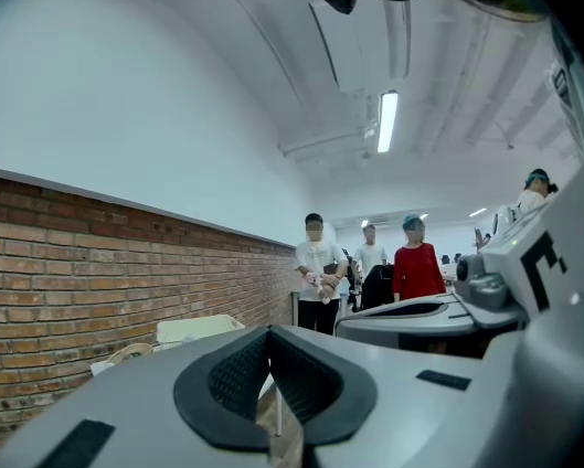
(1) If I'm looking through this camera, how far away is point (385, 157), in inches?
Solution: ~126.7 in.
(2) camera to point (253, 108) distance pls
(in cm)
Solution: ~157.2 cm.
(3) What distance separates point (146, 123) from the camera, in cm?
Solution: ~51.0 cm.
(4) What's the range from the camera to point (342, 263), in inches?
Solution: ~57.4 in.
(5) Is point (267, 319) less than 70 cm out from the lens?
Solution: Nope.
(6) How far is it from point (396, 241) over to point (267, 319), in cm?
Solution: ~441.3 cm.
